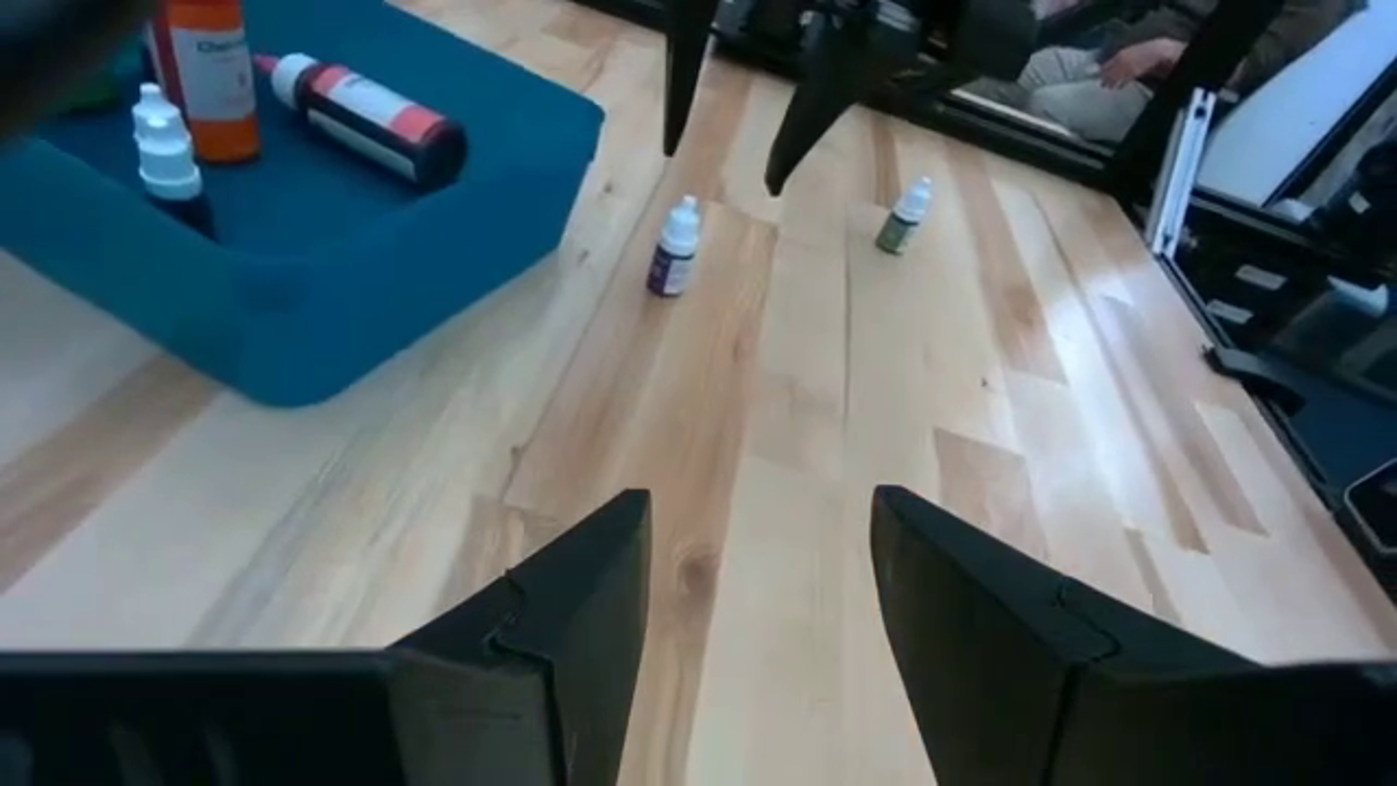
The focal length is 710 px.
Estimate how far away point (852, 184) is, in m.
0.515
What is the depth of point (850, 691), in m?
0.220
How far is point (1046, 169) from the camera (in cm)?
68.3
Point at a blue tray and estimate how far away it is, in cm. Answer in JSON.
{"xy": [345, 260], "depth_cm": 20.6}
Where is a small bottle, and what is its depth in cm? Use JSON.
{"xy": [904, 217], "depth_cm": 43.7}
